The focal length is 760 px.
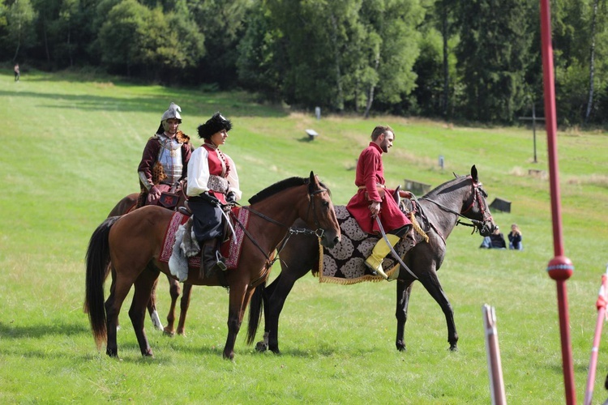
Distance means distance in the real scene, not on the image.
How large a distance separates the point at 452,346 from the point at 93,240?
5288mm

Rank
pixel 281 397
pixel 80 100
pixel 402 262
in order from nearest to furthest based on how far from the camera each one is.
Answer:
pixel 281 397
pixel 402 262
pixel 80 100

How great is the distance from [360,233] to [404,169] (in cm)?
3179

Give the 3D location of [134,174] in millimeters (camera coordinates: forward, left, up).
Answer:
(34031, 7590, 1256)

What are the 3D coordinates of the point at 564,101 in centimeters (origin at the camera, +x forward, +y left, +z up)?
(7369, -2534, 981)

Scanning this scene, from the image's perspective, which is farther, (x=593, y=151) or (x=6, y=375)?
(x=593, y=151)

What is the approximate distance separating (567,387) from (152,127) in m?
47.4

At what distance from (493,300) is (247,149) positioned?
3023 centimetres

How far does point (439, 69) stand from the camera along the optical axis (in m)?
79.5

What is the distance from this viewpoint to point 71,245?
20672mm

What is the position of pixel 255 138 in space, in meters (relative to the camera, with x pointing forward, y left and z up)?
(50.19, 3.19, 4.27)

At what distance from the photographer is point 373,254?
35.5ft

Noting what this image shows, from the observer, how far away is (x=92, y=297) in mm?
9539

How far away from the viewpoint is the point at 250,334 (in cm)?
1073

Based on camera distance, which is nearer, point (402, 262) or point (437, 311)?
point (402, 262)

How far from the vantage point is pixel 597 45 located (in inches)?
2852

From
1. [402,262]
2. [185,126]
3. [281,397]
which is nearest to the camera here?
[281,397]

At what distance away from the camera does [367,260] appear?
428 inches

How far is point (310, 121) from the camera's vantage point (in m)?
58.6

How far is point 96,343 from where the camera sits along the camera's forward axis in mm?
9516

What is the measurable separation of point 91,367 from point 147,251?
1.61 m

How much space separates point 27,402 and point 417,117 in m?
65.7
